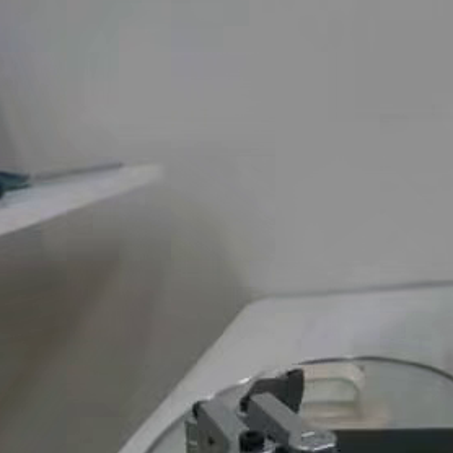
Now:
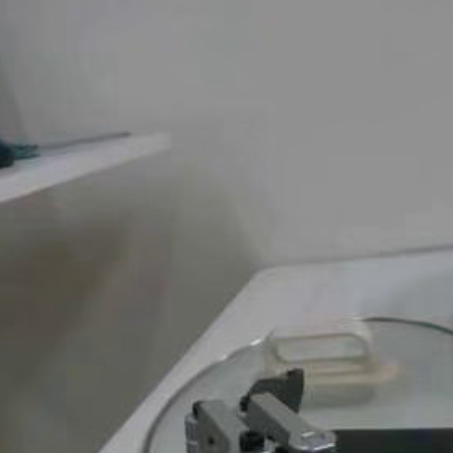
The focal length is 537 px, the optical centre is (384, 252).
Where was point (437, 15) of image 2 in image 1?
[433, 54]
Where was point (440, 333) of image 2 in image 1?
[432, 374]
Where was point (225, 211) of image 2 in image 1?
[217, 242]
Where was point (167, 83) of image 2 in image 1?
[162, 114]
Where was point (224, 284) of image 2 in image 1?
[213, 315]
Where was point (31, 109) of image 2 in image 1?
[25, 137]
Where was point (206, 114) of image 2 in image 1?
[200, 146]
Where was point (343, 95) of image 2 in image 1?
[338, 129]
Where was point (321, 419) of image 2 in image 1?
out of view
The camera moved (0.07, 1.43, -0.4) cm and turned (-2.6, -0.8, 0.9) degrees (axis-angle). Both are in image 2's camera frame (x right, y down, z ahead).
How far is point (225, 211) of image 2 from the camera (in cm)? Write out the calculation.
Match in image 1: (217, 242)
Lens distortion: small
Without the rotation = (217, 242) rotated by (2.6, 0.8, -0.9) degrees = (225, 220)
Shift in y = 220 − 211 = 9 px, too small to triangulate
Depth by eye ≈ 76.9 cm
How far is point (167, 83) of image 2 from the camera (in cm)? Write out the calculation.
Match in image 1: (162, 114)
Lens distortion: small
Without the rotation = (162, 114) rotated by (2.6, 0.8, -0.9) degrees = (166, 92)
Shift in y = 92 − 83 = 9 px, too small to triangulate
Depth by eye ≈ 72.1 cm
